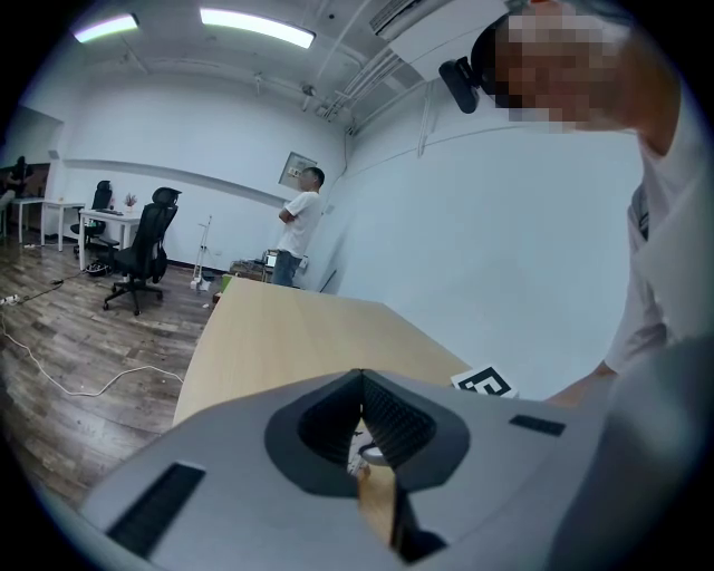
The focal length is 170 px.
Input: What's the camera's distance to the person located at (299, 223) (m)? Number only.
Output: 1.46
